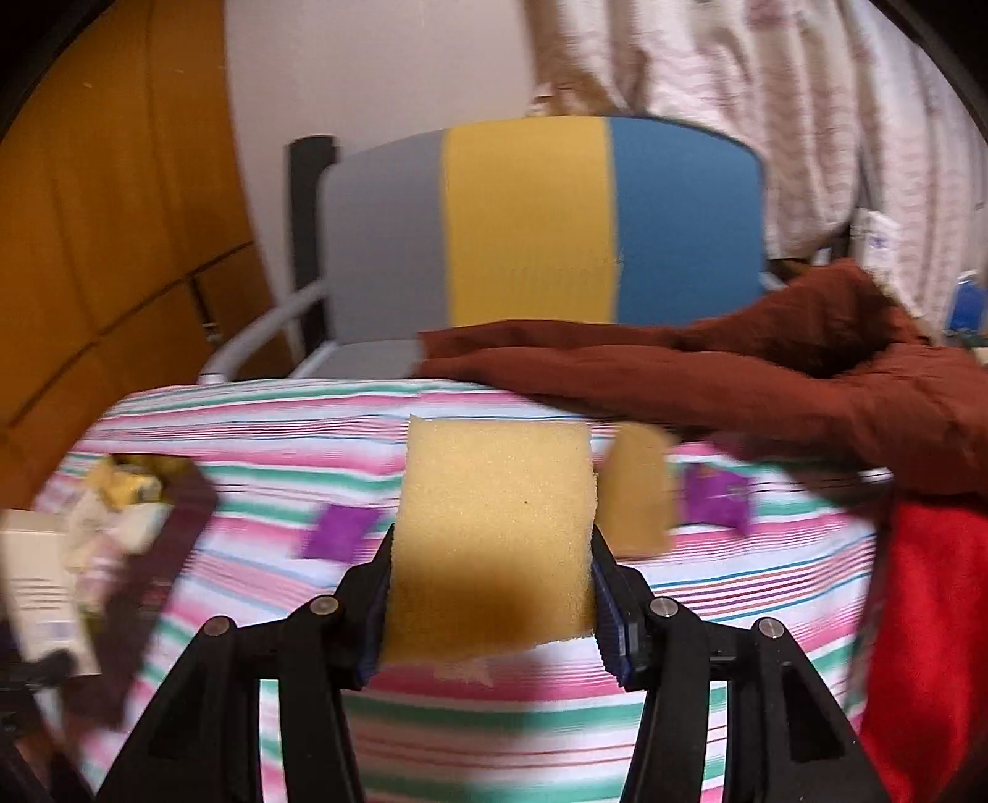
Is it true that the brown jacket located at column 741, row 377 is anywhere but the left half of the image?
yes
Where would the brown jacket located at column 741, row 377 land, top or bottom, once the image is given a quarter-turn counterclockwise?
top
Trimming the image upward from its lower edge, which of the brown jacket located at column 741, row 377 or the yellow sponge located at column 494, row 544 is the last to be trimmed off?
the brown jacket
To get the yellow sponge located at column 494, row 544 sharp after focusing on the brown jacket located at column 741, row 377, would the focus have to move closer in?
yes
